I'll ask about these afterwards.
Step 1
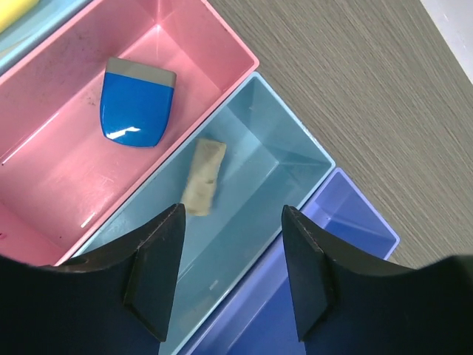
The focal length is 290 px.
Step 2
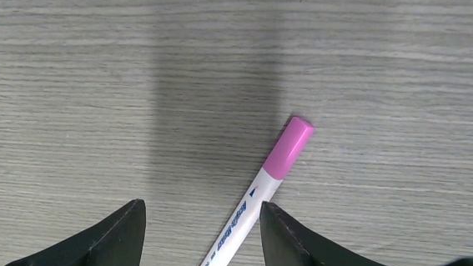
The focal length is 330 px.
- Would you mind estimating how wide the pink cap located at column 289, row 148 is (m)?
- 0.012m
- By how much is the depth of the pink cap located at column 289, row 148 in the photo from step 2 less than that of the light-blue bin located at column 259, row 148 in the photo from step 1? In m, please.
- 0.073m
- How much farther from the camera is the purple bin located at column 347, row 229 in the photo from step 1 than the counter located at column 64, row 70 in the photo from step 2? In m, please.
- 0.066m
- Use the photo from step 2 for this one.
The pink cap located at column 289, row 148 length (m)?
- 0.031m
